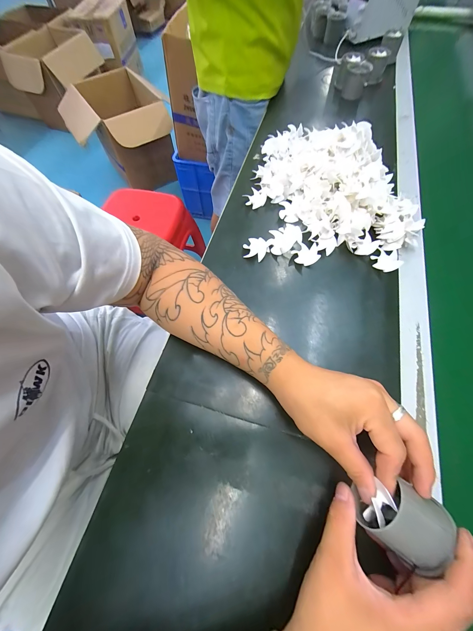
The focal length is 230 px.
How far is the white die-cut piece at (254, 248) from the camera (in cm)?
37.5
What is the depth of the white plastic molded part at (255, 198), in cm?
42.7
